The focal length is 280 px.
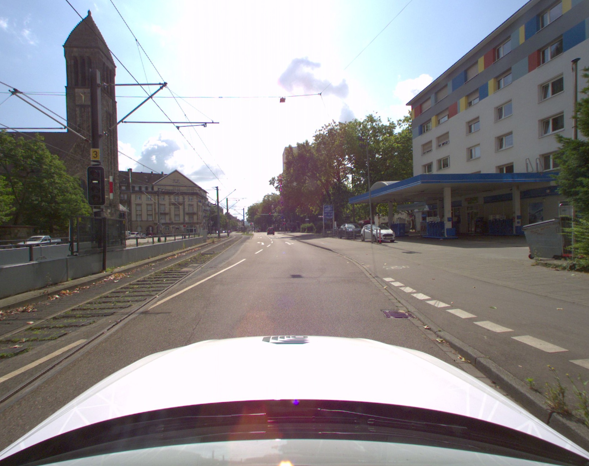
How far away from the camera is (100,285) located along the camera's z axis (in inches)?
306

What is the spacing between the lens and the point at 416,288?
23.1ft

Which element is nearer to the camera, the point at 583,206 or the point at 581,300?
the point at 581,300

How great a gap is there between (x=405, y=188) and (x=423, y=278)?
59.7ft

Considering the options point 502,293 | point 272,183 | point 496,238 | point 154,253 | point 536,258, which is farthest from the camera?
point 272,183

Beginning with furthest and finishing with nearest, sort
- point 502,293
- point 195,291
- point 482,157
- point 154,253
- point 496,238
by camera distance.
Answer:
point 482,157 > point 496,238 > point 154,253 > point 195,291 > point 502,293

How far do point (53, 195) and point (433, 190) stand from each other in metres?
44.2

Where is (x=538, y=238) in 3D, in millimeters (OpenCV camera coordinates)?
(8377, 165, 10060)

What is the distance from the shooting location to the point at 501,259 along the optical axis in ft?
35.0

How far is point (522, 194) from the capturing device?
82.7 feet

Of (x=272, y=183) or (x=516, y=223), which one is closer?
(x=516, y=223)

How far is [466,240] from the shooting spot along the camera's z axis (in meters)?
21.6

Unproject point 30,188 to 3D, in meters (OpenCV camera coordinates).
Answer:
(-34.91, -5.80, 34.97)

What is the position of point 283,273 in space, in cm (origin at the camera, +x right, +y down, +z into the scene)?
(-42, 134, 946)

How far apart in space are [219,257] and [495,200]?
2731cm

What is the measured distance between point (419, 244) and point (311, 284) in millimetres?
13812

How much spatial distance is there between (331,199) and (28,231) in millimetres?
46795

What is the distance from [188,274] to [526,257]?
12.4 meters

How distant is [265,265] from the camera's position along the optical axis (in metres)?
11.4

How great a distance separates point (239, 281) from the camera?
8084 mm

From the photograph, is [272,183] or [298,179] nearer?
[298,179]

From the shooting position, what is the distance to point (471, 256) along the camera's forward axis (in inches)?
468

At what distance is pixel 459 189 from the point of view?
87.1ft
